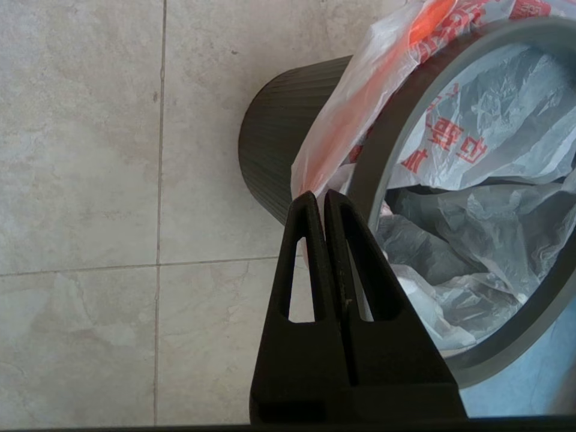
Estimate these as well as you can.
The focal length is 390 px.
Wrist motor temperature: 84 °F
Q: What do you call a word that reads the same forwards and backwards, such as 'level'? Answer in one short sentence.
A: It is called a palindrome.
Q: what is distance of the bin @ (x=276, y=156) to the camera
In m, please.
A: 0.363 m
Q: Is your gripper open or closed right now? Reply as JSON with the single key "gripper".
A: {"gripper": "closed"}
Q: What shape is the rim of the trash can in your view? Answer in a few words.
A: Round, like a ring
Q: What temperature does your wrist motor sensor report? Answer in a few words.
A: 84 °F
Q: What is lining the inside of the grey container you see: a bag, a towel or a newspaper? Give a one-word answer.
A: Bag
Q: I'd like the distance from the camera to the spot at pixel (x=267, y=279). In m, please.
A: 0.550 m
